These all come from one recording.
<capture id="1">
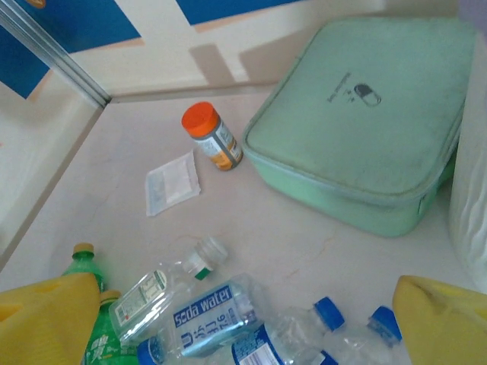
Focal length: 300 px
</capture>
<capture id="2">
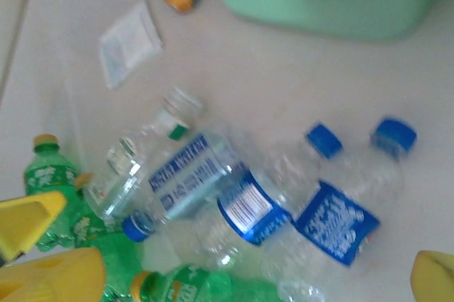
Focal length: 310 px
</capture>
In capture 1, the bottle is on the left.
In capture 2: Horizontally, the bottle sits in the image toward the right.
